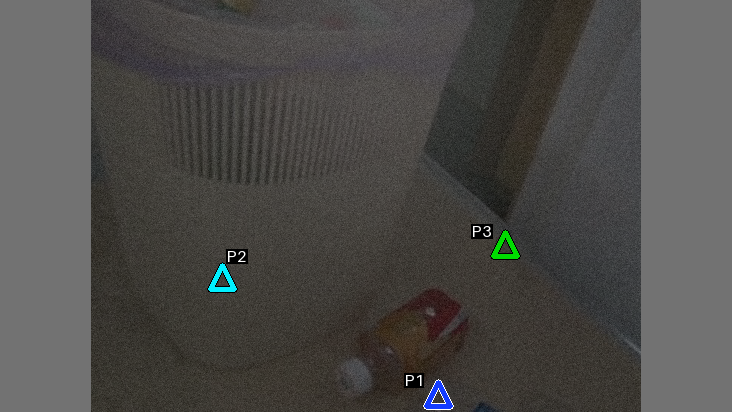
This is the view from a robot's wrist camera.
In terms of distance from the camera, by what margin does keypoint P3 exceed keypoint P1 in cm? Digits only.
28
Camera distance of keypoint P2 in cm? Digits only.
44
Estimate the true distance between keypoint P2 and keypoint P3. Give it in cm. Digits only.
40
